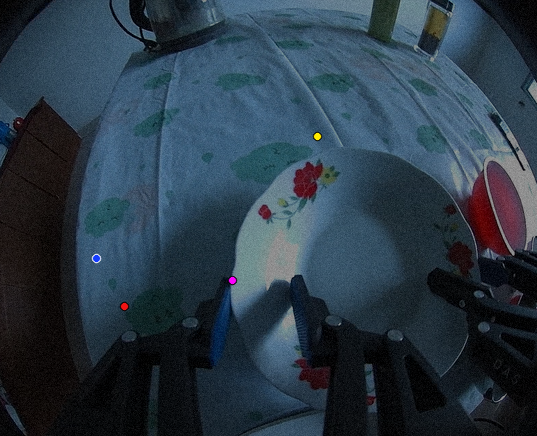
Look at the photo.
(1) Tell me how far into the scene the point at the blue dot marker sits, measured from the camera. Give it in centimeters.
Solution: 15.9 cm.
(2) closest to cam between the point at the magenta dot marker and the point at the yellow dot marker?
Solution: The point at the magenta dot marker.
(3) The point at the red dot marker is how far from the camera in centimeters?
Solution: 14.3 cm.
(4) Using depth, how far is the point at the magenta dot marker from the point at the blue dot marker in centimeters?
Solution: 16.9 cm.
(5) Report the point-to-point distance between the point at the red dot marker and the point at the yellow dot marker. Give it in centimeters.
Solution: 24.2 cm.
